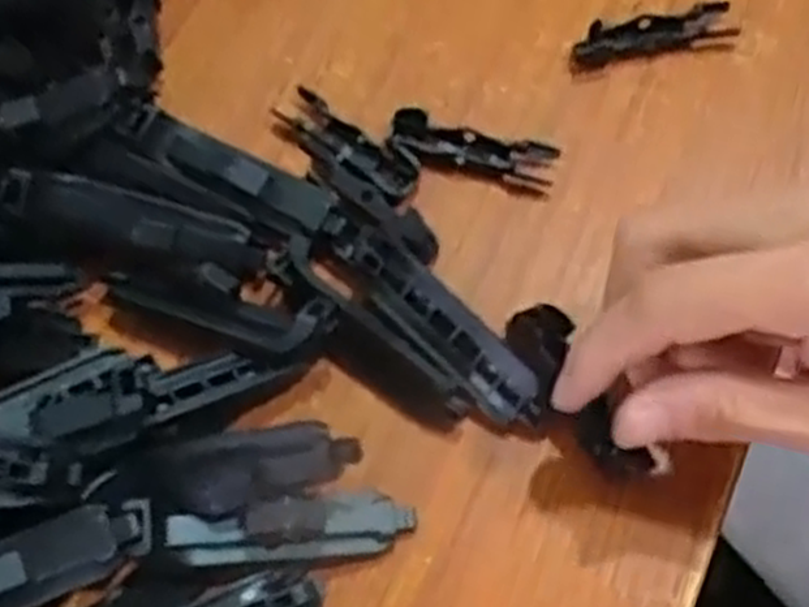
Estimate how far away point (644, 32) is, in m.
0.34
